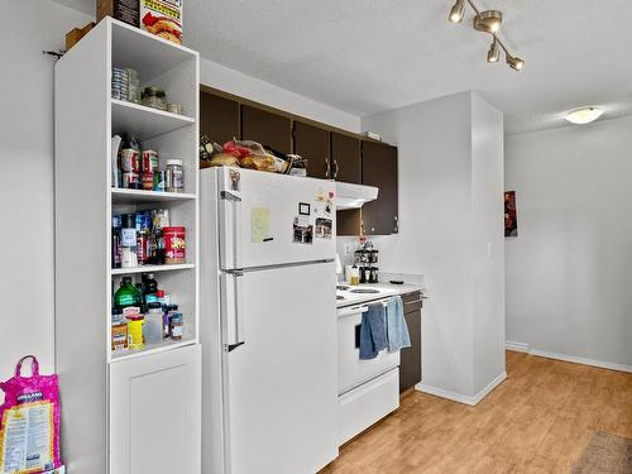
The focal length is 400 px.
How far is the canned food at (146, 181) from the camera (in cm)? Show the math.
Opposite edges: (148, 172), (148, 190)
Physical span ≈ 7.8 cm
Span in the image = 190 - 172 = 18 px
Distance = focal length × physical span / span in the image = 400 × 7.8 / 18 = 173.3 cm
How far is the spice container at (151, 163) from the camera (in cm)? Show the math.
Opposite edges: (150, 149), (150, 174)
Physical span ≈ 11.0 cm
Span in the image = 174 - 149 = 25 px
Distance = focal length × physical span / span in the image = 400 × 11.0 / 25 = 176.0 cm
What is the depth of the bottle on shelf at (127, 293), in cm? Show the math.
Opposite edges: (122, 278), (122, 312)
Physical span ≈ 15.2 cm
Span in the image = 312 - 278 = 34 px
Distance = focal length × physical span / span in the image = 400 × 15.2 / 34 = 178.8 cm
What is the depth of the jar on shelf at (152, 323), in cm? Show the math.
Opposite edges: (154, 303), (153, 344)
Physical span ≈ 18.4 cm
Span in the image = √((154 - 153)² + (344 - 303)²) = 41 px
Distance = focal length × physical span / span in the image = 400 × 18.4 / 41 = 179.5 cm
